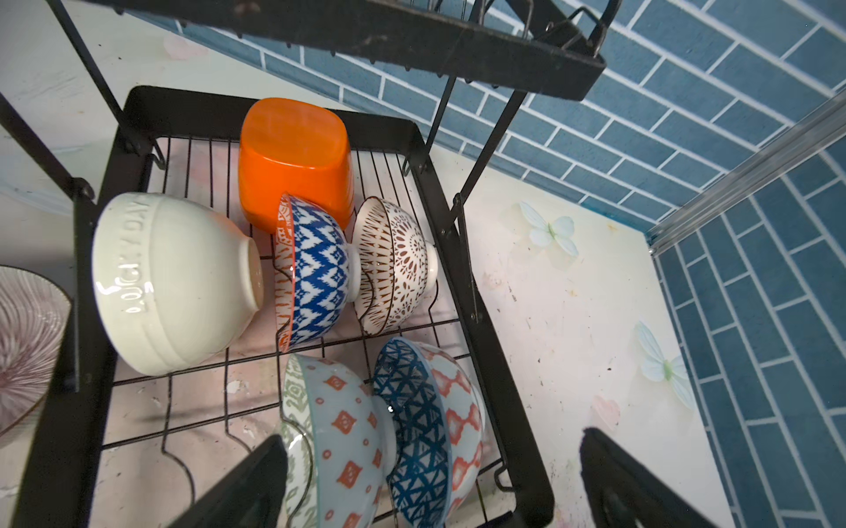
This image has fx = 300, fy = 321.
(1) From the viewpoint of the camera, is the brown patterned bowl near x=398, y=255 to the right or left of the dish rack near x=168, y=129?
Solution: right
(2) Which side is the dish rack near x=168, y=129 on compared to the orange square bowl near x=295, y=144 in the image, right or left?
Solution: left
(3) To bring the dish rack near x=168, y=129 over to the brown patterned bowl near x=398, y=255, does the robot need to move it down or up in the image?
Solution: down
(4) Quick question: up or down in the image to get the gripper closer to the orange square bowl near x=295, y=144?
Solution: up
